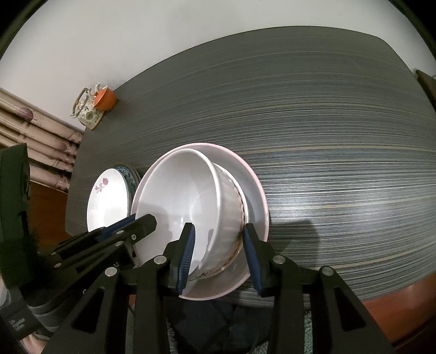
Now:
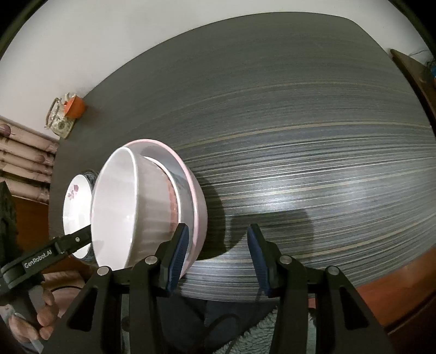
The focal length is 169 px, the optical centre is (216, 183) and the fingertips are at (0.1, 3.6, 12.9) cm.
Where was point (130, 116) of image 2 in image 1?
[167, 115]
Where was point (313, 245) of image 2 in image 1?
[326, 259]
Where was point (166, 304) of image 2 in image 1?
[195, 308]
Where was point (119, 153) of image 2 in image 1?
[182, 154]
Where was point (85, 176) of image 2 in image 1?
[118, 170]
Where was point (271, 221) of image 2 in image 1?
[289, 234]
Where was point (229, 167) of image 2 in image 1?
[262, 180]
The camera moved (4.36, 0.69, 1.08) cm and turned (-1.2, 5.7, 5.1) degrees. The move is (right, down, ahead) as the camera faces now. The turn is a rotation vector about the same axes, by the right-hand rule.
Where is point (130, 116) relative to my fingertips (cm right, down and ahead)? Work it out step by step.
In image 1: (167, 115)
Lens distortion: too large to triangulate
Depth ≈ 26.9 cm
Right of the camera ≈ -16.2 cm
Down from the camera ≈ -12.6 cm
From the fingertips = (right, down, depth) - fingertips = (-16.2, -12.6, 26.9) - (0.1, 3.6, 12.9) = (-16.3, -16.2, 14.0) cm
Between the fingers? no
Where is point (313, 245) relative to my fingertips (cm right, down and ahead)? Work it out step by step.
In image 1: (326, 259)
Lens distortion: too large to triangulate
Depth ≈ 13.9 cm
Right of the camera ≈ 9.6 cm
Down from the camera ≈ 6.2 cm
From the fingertips = (right, down, depth) - fingertips = (9.6, 6.2, 13.9) - (0.1, 3.6, 12.9) = (9.5, 2.6, 1.0) cm
Between the fingers? no
